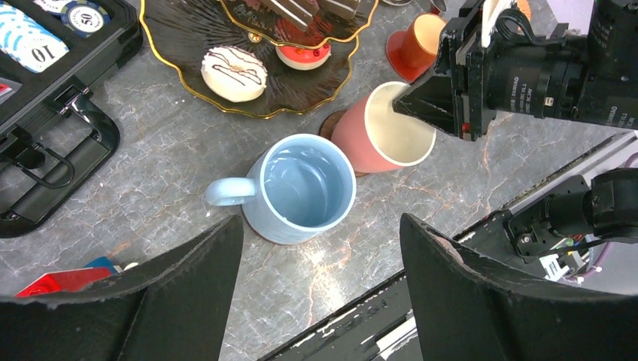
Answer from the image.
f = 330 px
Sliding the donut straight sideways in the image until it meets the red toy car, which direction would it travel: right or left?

left

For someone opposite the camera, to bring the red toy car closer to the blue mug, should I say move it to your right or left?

left

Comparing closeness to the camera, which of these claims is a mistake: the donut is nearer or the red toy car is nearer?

the donut is nearer

